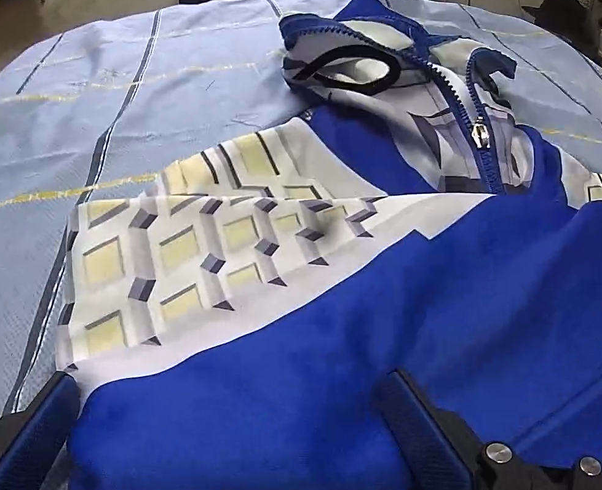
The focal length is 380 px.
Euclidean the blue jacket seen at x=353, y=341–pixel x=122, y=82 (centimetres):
30
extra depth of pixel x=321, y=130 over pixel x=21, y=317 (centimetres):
5
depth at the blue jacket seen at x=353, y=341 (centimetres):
11
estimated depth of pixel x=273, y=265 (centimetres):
14
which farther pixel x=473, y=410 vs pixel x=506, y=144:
pixel x=506, y=144
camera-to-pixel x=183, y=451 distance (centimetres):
8
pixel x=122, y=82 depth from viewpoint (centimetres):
29
